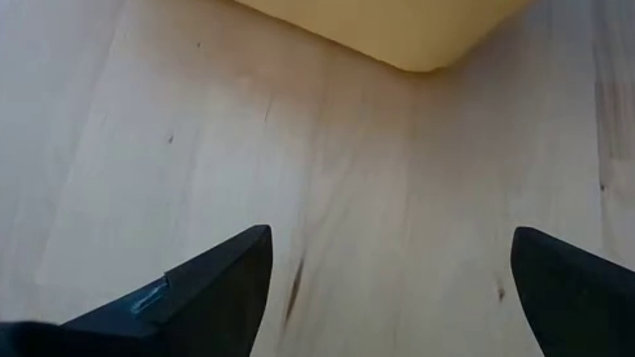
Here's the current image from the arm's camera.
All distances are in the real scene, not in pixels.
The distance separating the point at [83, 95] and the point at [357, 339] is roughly 0.154 metres.
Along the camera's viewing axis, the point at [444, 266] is 0.179 metres out.
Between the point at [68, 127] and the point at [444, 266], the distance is 0.170 metres.
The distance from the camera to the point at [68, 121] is 0.181 metres.
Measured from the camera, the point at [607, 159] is 0.199 metres away.
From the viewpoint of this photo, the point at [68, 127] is 0.180 metres away.
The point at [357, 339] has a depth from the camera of 0.169 metres.
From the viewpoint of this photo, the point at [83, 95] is 0.184 metres away.
